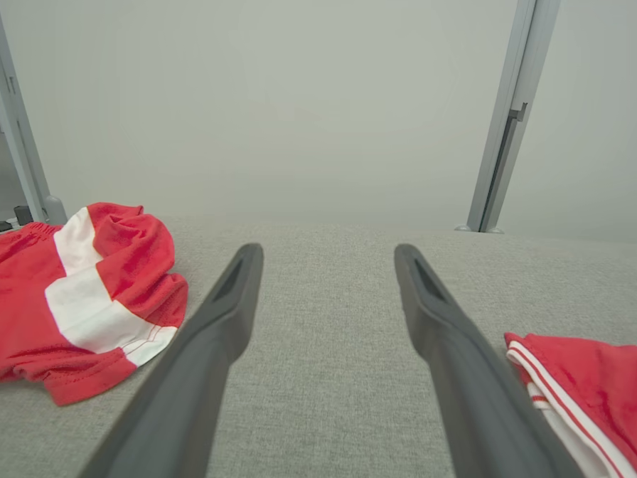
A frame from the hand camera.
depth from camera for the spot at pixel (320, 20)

It's 23.7 inches away.

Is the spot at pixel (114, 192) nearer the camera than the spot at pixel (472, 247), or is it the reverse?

The spot at pixel (472, 247) is closest.

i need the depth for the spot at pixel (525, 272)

13.8 inches or so.

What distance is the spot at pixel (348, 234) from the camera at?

Close to 17.2 inches.

